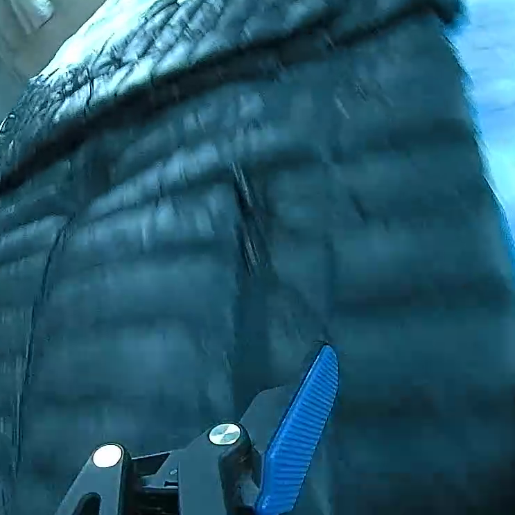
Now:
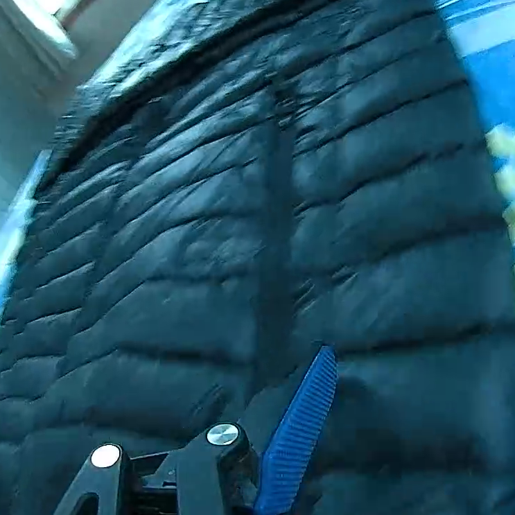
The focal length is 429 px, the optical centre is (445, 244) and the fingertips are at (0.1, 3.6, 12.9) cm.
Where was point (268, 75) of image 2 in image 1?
[236, 149]
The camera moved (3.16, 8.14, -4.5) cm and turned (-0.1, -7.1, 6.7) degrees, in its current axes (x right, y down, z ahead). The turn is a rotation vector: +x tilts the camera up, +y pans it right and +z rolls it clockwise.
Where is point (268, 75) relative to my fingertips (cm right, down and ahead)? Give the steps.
Match in image 1: (236, 149)
Lens distortion: too large to triangulate
Estimated depth ≈ 25.1 cm
Right of the camera ≈ -11.7 cm
Down from the camera ≈ -11.2 cm
From the fingertips = (right, down, depth) − fingertips = (-11.7, -11.2, 25.1) − (0.1, 3.6, 12.9) = (-11.8, -14.8, 12.2) cm
Would closing now pinch that exact spot? no
